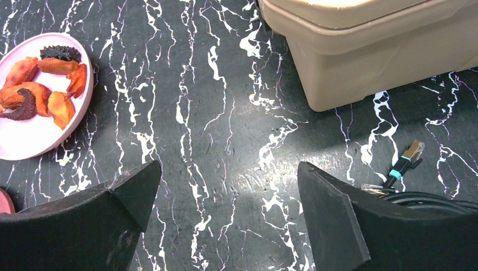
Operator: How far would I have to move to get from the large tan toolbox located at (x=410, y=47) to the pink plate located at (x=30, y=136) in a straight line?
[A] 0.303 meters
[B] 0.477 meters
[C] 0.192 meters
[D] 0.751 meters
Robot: [B] 0.477 meters
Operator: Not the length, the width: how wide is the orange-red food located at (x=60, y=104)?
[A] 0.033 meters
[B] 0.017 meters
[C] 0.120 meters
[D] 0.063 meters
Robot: [A] 0.033 meters
